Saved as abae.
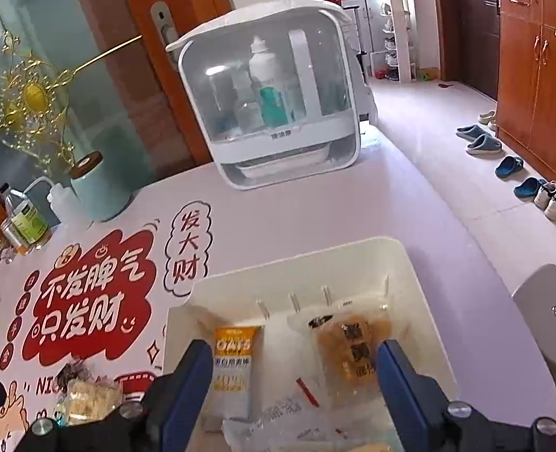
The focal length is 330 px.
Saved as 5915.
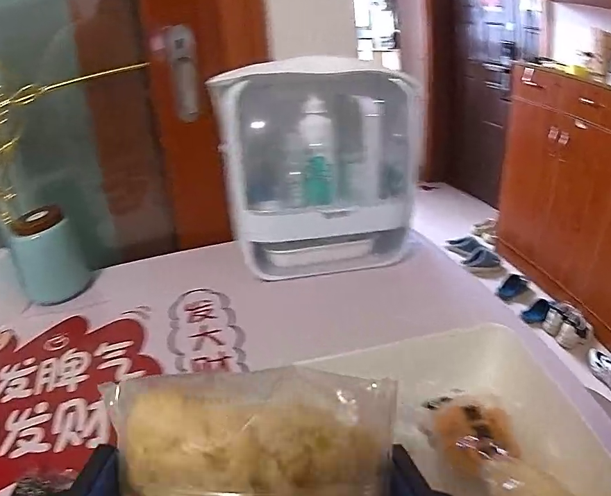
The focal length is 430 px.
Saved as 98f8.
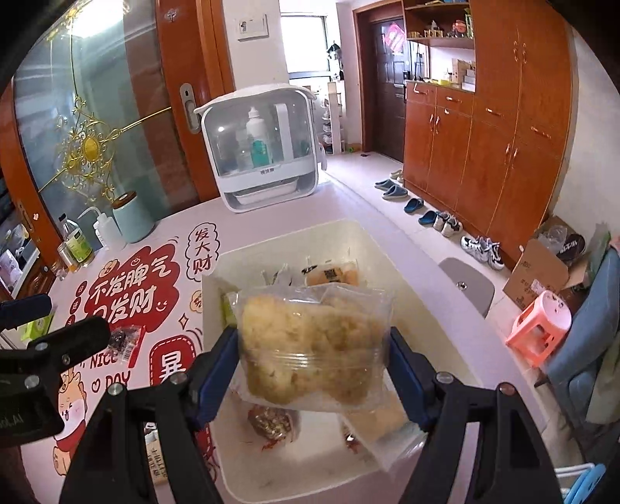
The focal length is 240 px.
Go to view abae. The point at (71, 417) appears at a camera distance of 29.0 cm.
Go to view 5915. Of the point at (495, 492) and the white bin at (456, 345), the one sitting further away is the white bin at (456, 345).
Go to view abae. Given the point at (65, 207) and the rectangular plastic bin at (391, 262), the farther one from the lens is the point at (65, 207).
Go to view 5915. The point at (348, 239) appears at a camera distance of 59.5 cm.
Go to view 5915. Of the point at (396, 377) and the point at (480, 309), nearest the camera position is the point at (396, 377).
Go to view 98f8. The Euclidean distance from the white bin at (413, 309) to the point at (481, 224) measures 162.1 cm.
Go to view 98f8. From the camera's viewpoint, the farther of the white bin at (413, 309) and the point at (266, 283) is the point at (266, 283).
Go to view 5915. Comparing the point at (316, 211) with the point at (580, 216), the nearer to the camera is the point at (316, 211).
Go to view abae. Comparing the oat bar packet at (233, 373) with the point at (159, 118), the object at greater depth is the point at (159, 118).
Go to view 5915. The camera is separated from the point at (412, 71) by 298.3 cm.
